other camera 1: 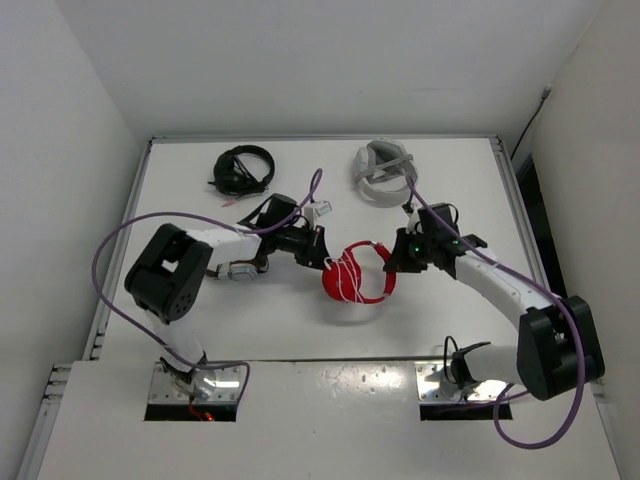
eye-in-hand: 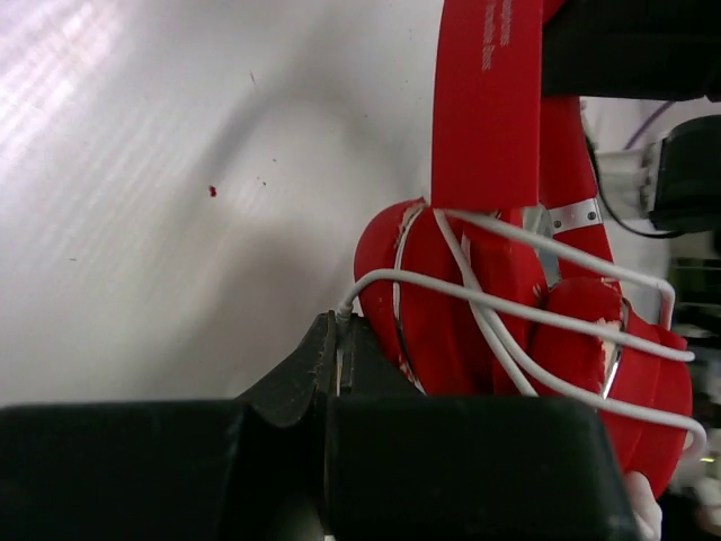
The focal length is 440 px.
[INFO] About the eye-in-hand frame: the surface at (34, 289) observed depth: 143 mm
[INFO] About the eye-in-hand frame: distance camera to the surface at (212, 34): 182 mm
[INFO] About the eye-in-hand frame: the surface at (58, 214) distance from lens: 147 mm
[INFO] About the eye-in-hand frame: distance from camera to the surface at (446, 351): 124 mm
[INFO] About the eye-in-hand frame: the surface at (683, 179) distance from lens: 346 mm
